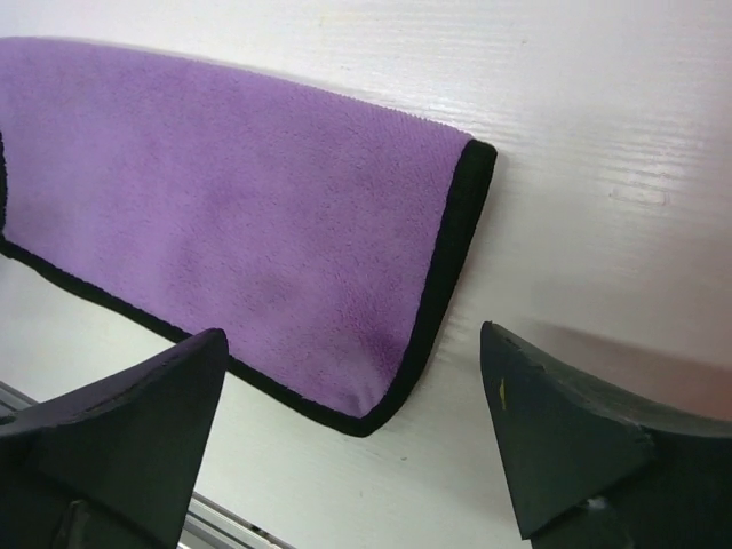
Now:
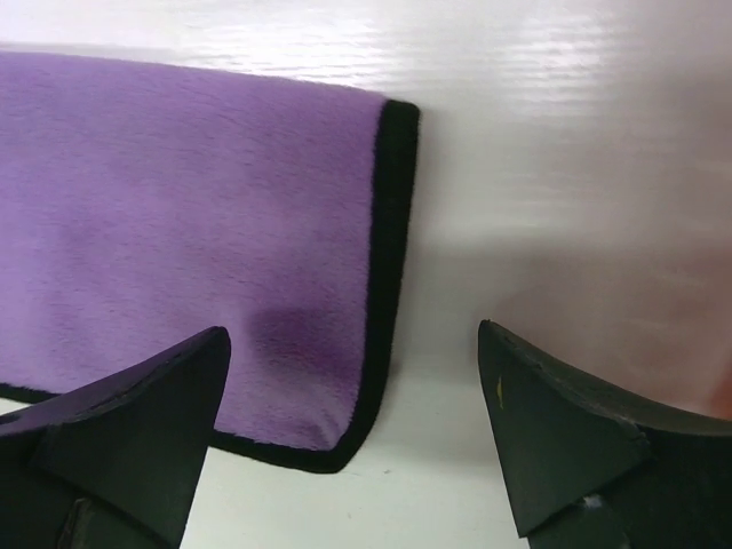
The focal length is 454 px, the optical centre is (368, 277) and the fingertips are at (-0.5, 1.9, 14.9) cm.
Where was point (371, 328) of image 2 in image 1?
[420, 318]
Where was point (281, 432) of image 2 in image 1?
[325, 395]
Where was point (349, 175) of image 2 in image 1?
[431, 188]
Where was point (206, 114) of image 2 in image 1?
[338, 126]
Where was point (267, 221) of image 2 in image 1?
[361, 215]
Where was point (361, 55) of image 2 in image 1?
[462, 107]
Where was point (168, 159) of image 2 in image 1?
[302, 155]
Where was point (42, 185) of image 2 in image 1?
[206, 159]
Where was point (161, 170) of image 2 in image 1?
[294, 162]
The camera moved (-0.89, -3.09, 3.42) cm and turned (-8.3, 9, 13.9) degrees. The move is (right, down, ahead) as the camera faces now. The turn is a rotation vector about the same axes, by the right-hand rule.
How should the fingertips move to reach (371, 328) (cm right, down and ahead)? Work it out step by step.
In image 1: (420, 318)
Lens distortion: small
Corrected for the turn = (420, 318) rotated by (8.3, -9, -13.9) degrees = (349, 248)
Shift in y = 248 - 328 = -80 px
Pixels from centre = 248 - 277 = -29 px
Depth = (focal length * move down - pixels from centre * move ahead) / shift = (454 * (-3.09) - (-29) * 3.42) / (-80) = (-1402.86 - (-99.18)) / (-80) = -1303.68 / (-80) = 16.3 cm
Right of the camera = (x - centre x) * depth / focal length = (371 - 368) * 16.3 / 454 = 0.1 cm
Down from the camera = (y - centre y) * depth / focal length = (328 - 277) * 16.3 / 454 = 1.8 cm
Offset = (right, down, depth) - fingertips = (0.1, 1.8, 16.3) - (-0.5, 1.9, 14.9) = (0.6, -0.1, 1.4) cm
Between the fingers? maybe
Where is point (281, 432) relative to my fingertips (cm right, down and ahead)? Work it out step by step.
In image 1: (325, 395)
Lens distortion: small
Corrected for the turn = (325, 395) rotated by (8.3, -9, -13.9) degrees = (276, 345)
Shift in y = 345 - 432 = -87 px
Pixels from centre = 345 - 277 = 68 px
Depth = (focal length * move down - pixels from centre * move ahead) / shift = (454 * (-3.09) - 68 * 3.42) / (-87) = (-1402.86 - 232.56) / (-87) = -1635.42 / (-87) = 18.8 cm
Right of the camera = (x - centre x) * depth / focal length = (281 - 368) * 18.8 / 454 = -3.6 cm
Down from the camera = (y - centre y) * depth / focal length = (432 - 277) * 18.8 / 454 = 6.4 cm
Offset = (right, down, depth) - fingertips = (-3.6, 6.4, 18.8) - (-0.5, 1.9, 14.9) = (-3.1, 4.5, 3.9) cm
Between the fingers? no
